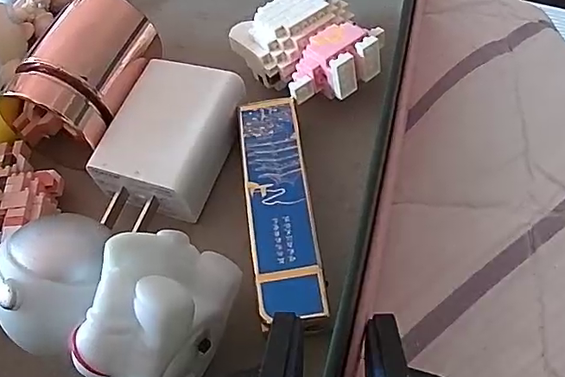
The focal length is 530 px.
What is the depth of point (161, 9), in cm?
23.0
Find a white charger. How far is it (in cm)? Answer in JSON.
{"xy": [164, 147], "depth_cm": 16.4}
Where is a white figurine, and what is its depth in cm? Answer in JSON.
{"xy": [149, 334], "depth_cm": 11.2}
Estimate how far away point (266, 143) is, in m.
0.17
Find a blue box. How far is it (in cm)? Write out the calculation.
Position in the image: (288, 271)
Edges: (248, 217), (310, 208)
Apparent size = sqrt((310 - 248)^2 + (217 - 208)^2) = 63 px
Real size: about 1.9 cm
Distance from the camera = focal length * real size / apparent size = 530 * 1.9 / 63 = 16.0 cm
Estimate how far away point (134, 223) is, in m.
0.17
